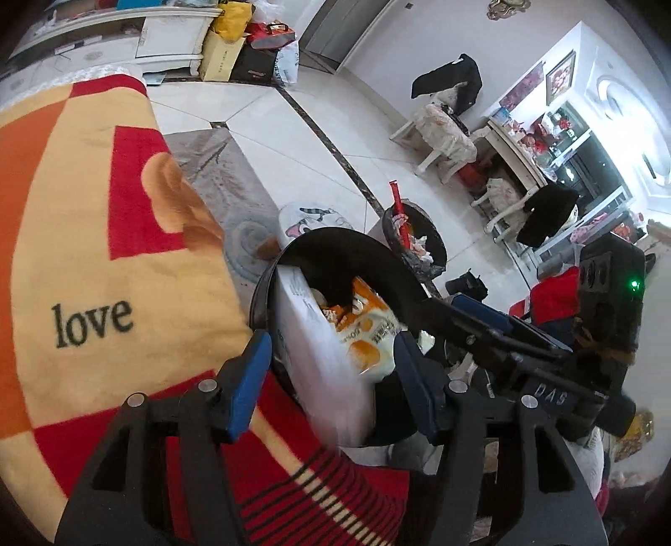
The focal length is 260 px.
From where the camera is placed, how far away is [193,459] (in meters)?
0.046

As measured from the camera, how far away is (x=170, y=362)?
4.42 inches

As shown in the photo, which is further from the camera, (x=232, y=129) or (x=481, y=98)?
(x=481, y=98)

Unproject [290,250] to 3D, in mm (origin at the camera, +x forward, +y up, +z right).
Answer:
(209, 19, -34)

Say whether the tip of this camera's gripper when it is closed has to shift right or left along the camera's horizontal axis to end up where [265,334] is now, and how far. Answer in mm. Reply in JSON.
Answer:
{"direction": "left", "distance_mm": 31}

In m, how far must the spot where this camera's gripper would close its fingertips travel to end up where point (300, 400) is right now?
0.053

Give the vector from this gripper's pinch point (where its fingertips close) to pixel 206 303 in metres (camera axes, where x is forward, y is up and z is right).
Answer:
(0.011, 0.018, -0.075)

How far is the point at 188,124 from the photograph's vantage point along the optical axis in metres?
0.877

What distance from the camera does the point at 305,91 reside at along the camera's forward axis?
5.462ft

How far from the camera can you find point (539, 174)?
5.136 feet

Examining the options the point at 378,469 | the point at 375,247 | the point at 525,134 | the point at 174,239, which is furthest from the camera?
the point at 525,134

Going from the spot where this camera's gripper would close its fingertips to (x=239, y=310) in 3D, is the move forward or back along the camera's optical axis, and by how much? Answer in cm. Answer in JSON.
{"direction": "forward", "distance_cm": 2.8}

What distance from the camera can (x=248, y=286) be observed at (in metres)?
0.695

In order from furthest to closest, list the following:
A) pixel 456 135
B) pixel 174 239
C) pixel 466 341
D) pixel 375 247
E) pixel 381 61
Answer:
pixel 381 61, pixel 456 135, pixel 375 247, pixel 174 239, pixel 466 341

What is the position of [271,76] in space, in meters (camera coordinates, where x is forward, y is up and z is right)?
(1.369, 1.368, -0.420)

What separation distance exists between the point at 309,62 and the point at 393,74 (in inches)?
39.27

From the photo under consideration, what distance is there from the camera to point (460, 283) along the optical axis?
116.9 centimetres

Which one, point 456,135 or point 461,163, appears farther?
point 461,163

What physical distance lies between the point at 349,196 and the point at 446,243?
2.424 ft

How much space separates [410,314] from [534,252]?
3.886 m

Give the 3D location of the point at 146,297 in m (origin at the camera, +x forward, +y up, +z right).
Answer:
(0.119, -0.013, -0.106)

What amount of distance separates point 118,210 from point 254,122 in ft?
4.128

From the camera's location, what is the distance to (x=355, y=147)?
151.1 centimetres

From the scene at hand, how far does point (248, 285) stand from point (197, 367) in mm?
599

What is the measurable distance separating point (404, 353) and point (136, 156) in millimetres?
239

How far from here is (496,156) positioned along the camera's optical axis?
2619 mm

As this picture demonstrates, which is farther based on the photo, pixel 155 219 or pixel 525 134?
pixel 525 134
